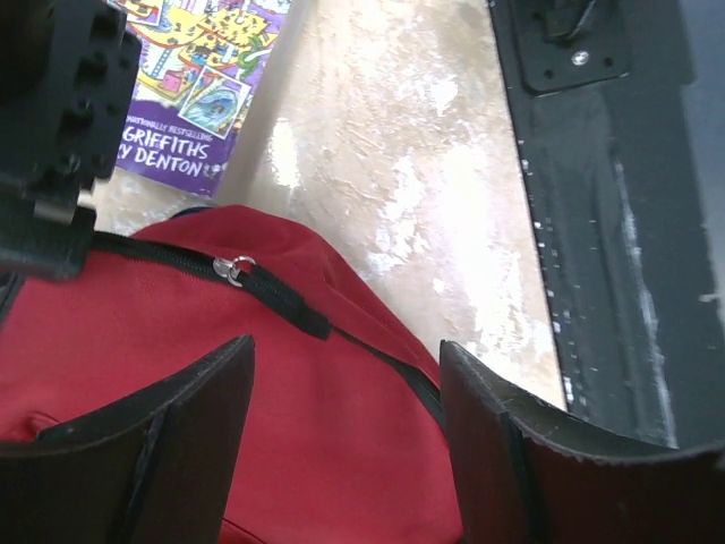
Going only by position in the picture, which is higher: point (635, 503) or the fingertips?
The fingertips.
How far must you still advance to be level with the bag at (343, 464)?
0.8 centimeters.
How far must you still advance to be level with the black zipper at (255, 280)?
3.9 centimeters.
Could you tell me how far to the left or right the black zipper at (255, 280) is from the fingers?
Left by 3.8 centimeters.
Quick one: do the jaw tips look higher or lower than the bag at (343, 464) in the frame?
Higher.
